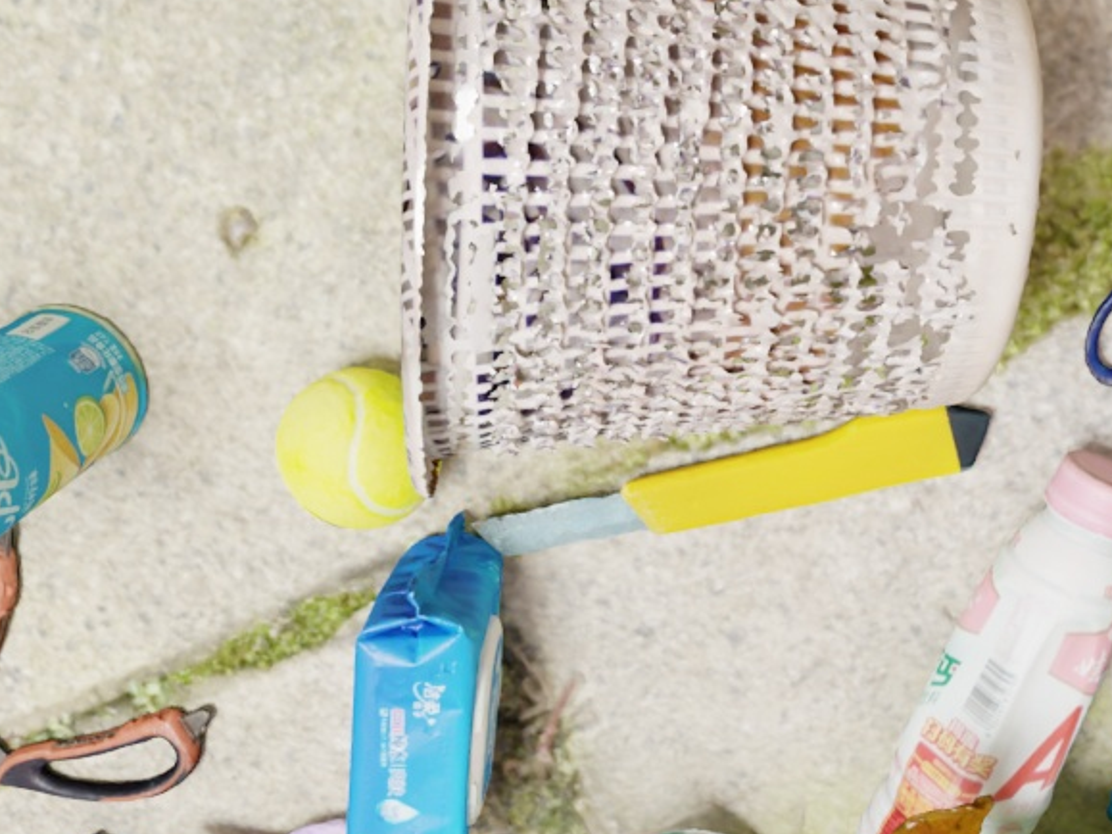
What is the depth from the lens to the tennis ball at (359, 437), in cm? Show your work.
Edge pixels: (357, 365), (357, 529)
Actual size across the line of sight ≈ 6.6 cm
Size in the image = 529 − 365 = 164 px
Focal length ≈ 1760 px
Depth = focal length × actual size / size in the image = 1760 × 6.6 / 164 = 70.8 cm
